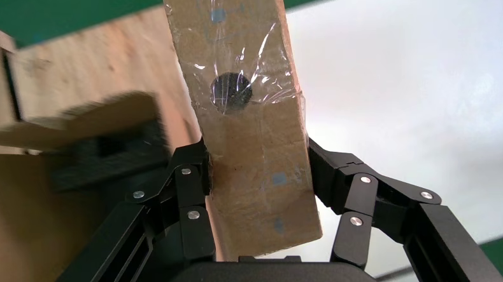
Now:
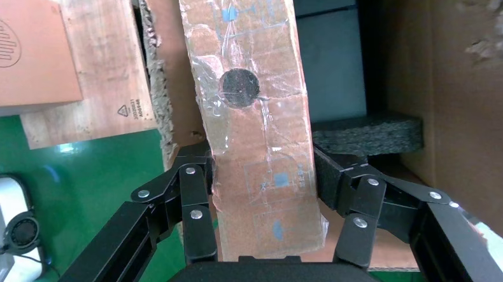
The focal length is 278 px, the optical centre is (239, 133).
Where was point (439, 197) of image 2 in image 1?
on the gripper
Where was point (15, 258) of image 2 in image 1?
out of view
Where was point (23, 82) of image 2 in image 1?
out of view
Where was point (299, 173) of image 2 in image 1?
moved
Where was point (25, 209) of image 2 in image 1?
out of view
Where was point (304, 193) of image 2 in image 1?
moved
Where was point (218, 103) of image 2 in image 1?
moved
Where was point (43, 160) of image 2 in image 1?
out of view
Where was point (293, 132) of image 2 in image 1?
moved
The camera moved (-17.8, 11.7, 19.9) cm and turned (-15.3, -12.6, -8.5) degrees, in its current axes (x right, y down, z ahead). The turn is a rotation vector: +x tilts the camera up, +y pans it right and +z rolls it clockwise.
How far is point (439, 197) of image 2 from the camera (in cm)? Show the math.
Same point in image 1: it moves with the camera, so can't triangulate
Depth ~ 10.5 cm
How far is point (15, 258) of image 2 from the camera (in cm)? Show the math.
Same point in image 1: out of view, so can't triangulate
Depth ~ 128.9 cm
